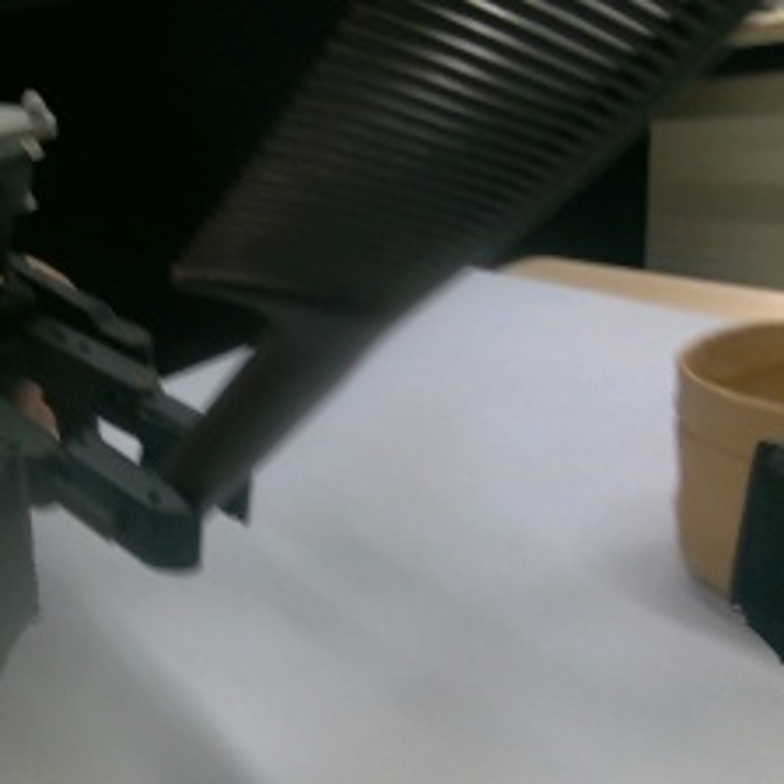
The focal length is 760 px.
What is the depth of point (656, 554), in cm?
28.1
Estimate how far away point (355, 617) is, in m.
0.287
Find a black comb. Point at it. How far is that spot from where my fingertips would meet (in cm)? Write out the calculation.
Where the fingertips would meet: pixel (373, 463), depth ≈ 11.2 cm
Black comb: pixel (344, 197), depth ≈ 11.7 cm
Ahead = object depth - fingertip depth = 11.7 - 11.2 = 0.5 cm
Right of the fingertips ≈ -0.4 cm
Down from the fingertips ≈ -4.0 cm
Straight-line distance = √(ahead² + right² + down²) = √(0.5² + (-0.4)² + (-4.0)²) = 4.1 cm
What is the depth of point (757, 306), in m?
0.500
